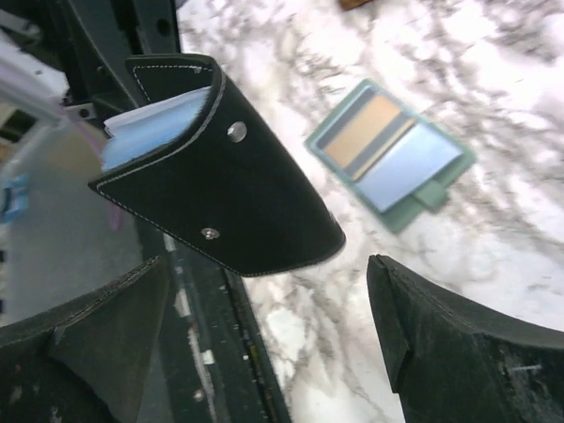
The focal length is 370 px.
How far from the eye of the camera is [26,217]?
77.7 cm

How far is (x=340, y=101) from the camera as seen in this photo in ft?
1.440

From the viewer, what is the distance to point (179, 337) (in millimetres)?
458

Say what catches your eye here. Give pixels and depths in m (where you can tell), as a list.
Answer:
- credit cards [155,130]
- card holder [234,190]
- flat teal sleeve [390,151]: 0.374 m

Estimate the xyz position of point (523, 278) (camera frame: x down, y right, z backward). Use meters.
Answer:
(0.054, 0.194, -0.292)

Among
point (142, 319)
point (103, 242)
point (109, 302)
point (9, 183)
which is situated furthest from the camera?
point (9, 183)

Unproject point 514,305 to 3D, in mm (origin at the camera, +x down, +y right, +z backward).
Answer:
(75, 186, -290)

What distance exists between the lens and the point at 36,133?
87.8 centimetres

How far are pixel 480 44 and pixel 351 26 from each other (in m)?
0.163

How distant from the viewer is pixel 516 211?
309mm

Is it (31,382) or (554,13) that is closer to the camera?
(31,382)

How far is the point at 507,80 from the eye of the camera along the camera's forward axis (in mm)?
345

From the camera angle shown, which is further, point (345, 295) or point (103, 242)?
point (103, 242)

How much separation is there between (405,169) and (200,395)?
1.097 ft

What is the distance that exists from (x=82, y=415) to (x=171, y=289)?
422 millimetres

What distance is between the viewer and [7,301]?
71.6cm

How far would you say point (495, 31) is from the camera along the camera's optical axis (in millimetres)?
365

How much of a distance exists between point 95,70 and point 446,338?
8.66 inches
